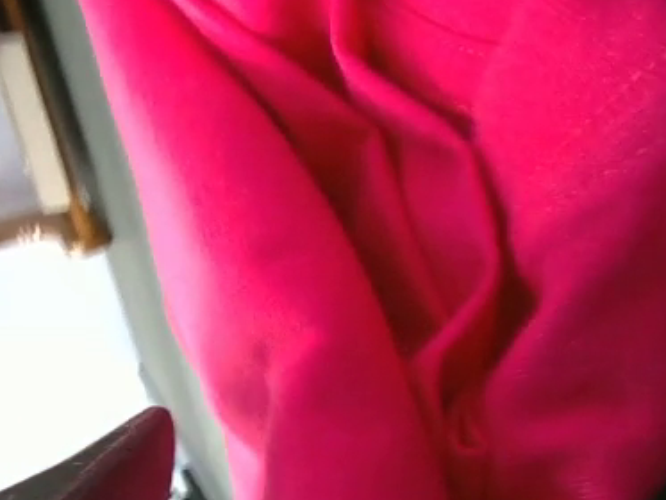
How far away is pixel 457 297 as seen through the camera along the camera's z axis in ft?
0.32

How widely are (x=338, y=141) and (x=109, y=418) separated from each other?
0.86 m

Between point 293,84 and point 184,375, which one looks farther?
point 184,375

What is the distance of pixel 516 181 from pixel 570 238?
1.1 centimetres

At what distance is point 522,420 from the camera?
0.281 feet

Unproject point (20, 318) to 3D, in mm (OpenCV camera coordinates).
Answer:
(-359, 79, 802)

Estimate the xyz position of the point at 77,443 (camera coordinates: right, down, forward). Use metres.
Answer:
(-0.327, 0.247, 0.875)

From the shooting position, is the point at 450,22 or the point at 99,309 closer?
the point at 450,22

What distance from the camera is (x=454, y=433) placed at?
93mm

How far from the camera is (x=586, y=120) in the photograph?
7.9 centimetres

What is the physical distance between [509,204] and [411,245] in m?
0.02

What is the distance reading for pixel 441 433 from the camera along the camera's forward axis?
0.305ft

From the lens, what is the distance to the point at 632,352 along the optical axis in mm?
79

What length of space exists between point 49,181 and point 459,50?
0.53m

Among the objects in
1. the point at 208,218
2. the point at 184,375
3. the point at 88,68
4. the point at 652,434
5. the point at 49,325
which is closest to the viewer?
the point at 652,434

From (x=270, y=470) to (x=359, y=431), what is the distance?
0.53 inches

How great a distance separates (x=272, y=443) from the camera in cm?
9.4

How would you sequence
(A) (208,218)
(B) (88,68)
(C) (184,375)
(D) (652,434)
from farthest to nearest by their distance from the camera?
(C) (184,375) > (B) (88,68) > (A) (208,218) > (D) (652,434)

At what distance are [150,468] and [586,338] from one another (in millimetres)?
80

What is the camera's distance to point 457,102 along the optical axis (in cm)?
9.6

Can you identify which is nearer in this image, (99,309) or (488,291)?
(488,291)

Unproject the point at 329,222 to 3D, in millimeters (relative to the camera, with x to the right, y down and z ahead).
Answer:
(-1, -4, 104)

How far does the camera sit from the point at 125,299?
0.71 m
